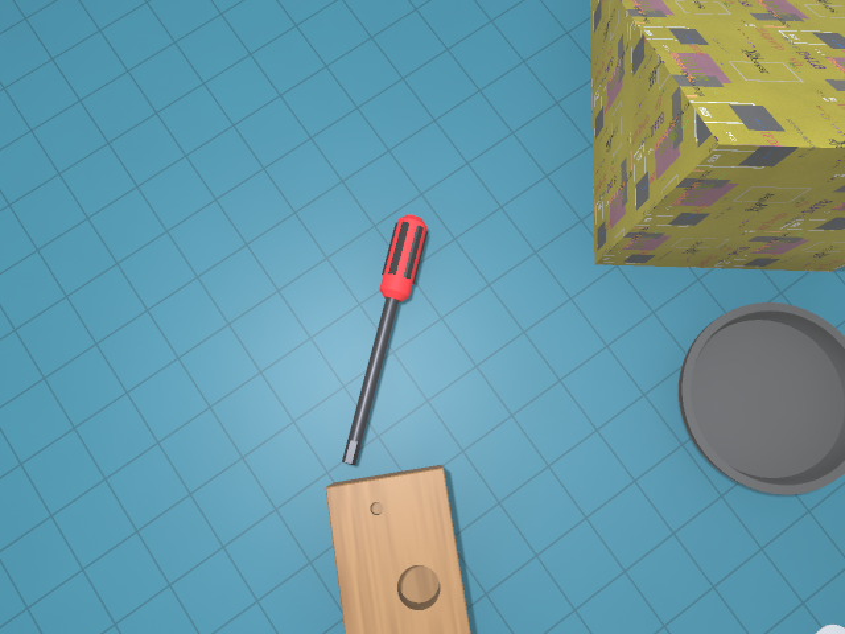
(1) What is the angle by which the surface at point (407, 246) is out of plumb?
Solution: 83 degrees
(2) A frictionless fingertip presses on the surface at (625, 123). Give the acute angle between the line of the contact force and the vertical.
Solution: 90 degrees
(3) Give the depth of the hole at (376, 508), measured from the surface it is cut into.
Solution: 0.2 inches
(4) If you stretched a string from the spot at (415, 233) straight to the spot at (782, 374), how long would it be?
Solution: 7.1 inches
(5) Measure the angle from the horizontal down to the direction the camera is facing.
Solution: 80 degrees
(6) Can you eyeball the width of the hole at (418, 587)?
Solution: 0.7 inches
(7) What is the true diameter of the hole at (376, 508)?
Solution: 0.2 inches
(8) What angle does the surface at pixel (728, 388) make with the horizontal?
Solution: 0 degrees
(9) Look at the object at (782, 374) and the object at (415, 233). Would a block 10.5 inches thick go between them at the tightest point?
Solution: no
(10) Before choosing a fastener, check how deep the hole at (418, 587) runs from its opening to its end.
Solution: 0.5 inches
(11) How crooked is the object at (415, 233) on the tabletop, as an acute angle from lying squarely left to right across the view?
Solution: 76 degrees
